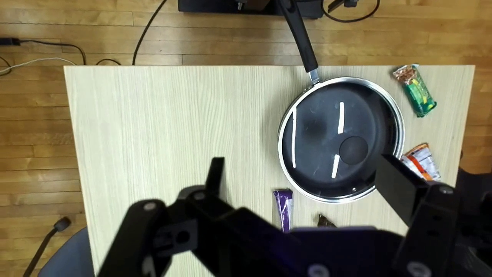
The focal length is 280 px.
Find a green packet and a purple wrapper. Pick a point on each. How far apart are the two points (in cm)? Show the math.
Green packet: at (416, 90), depth ~ 62.5 cm
Purple wrapper: at (284, 207), depth ~ 67.3 cm
Gap across the image ~ 39.5 cm
Depth gap = 67.3 - 62.5 = 4.8 cm
Distance = sqrt(gap across the image**2 + depth gap**2) = sqrt(39.5**2 + 4.8**2) = 39.8 cm
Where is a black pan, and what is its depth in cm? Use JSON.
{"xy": [318, 123], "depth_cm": 64.2}
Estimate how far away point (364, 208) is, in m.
0.710
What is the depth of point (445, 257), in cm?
7.3
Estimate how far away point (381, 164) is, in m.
0.155
